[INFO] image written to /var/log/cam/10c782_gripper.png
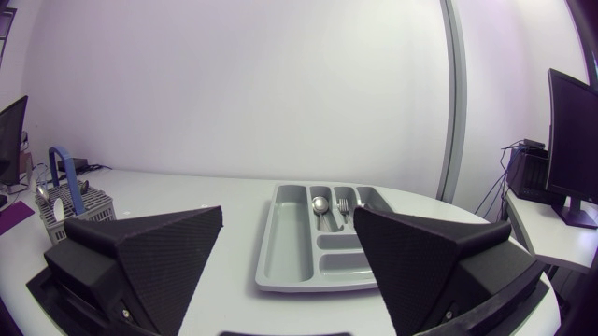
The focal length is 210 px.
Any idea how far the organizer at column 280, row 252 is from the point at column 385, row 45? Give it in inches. 32.8
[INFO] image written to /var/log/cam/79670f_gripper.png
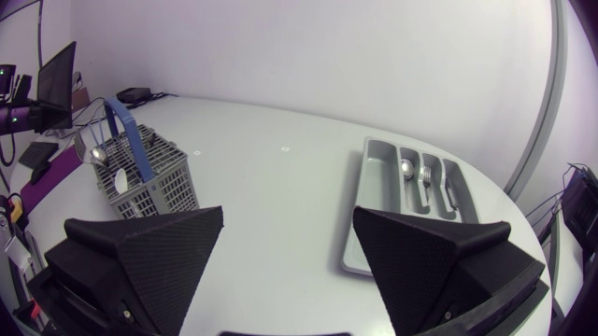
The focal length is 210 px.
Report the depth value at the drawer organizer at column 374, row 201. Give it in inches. 16.0
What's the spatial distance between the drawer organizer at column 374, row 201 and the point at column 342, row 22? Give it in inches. 22.0
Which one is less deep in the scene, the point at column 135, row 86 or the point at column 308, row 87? point at column 308, row 87
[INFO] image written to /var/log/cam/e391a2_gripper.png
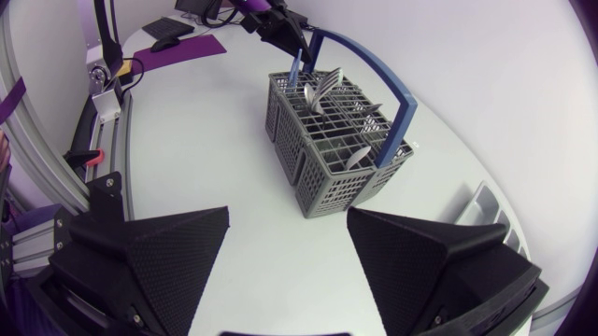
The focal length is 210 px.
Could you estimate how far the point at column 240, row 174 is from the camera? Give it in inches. 13.5
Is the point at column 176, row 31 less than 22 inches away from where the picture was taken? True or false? false
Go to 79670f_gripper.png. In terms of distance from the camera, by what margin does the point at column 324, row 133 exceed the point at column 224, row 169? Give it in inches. 7.1
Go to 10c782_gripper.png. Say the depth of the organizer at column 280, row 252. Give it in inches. 14.6
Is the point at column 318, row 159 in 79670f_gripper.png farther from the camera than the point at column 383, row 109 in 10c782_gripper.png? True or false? false
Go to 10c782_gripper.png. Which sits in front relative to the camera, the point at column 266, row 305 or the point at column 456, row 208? point at column 266, row 305
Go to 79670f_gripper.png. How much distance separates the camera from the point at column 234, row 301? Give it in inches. 9.0
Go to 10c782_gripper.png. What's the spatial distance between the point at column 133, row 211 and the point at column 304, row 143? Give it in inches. 24.8
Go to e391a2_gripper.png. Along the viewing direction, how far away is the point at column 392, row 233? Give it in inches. 2.6
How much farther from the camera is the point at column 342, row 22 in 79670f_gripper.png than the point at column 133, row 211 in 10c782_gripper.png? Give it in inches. 4.9
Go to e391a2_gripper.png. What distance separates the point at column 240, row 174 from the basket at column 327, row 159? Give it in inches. 6.4
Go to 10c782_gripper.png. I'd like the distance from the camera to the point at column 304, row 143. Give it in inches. 31.6
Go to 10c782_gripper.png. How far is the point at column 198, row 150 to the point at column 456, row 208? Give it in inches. 38.1
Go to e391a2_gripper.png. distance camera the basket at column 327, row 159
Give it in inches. 9.4
